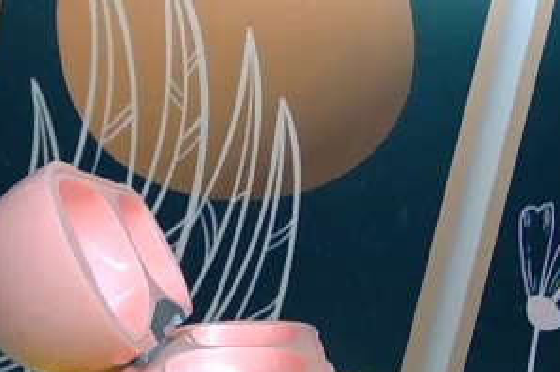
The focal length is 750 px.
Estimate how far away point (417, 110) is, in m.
0.494
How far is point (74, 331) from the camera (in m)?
0.070
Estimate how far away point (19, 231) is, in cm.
6.9
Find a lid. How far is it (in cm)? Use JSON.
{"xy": [76, 278], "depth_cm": 6.7}
